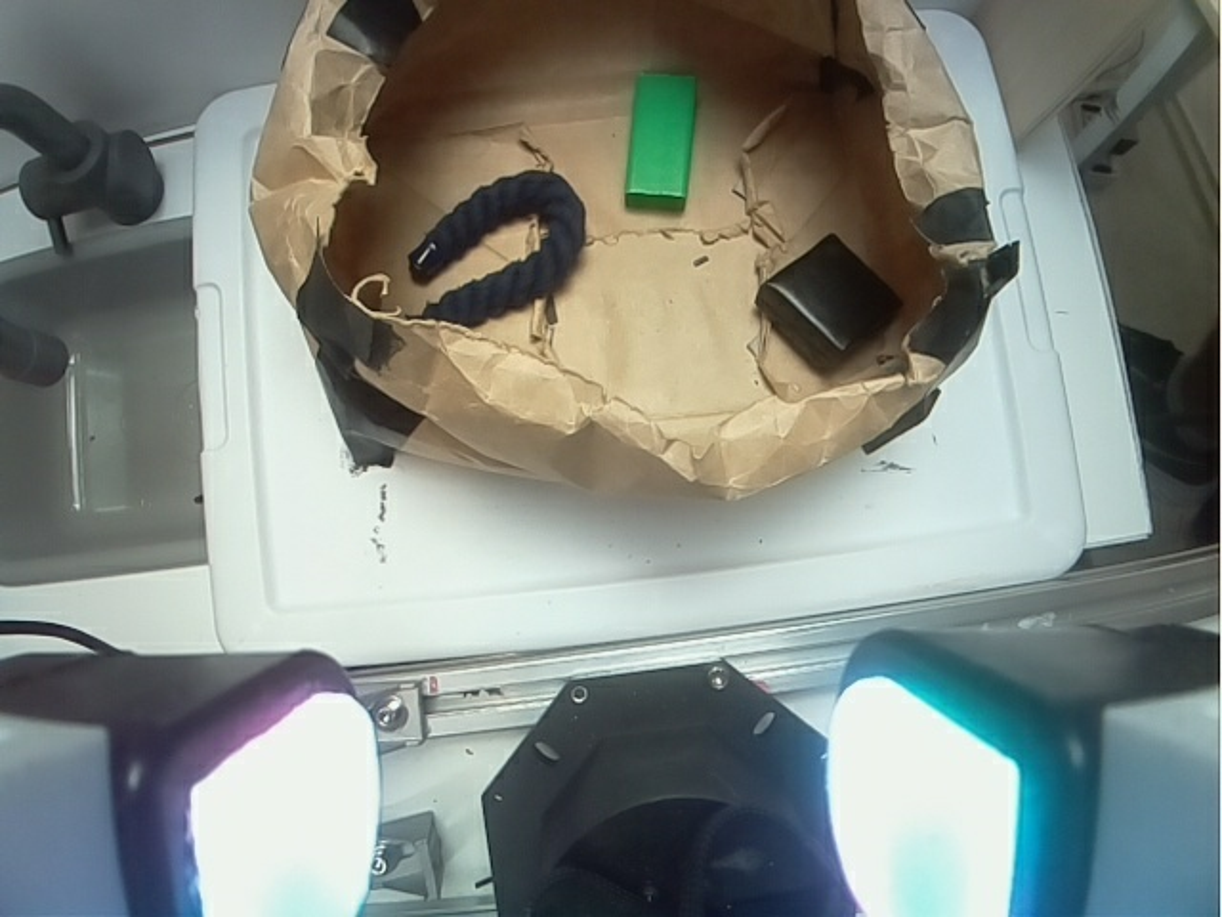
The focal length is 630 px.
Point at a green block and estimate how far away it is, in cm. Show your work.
Pixel: (663, 106)
Opposite edges: (630, 139), (692, 145)
Apparent size = sqrt((692 - 630)^2 + (145 - 139)^2) = 62 px
Physical size ≈ 3.1 cm
Depth = focal length * physical size / apparent size = 630 * 3.1 / 62 = 31.5 cm
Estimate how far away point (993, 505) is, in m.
0.307
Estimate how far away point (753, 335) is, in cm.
30.7
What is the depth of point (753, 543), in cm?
30.1
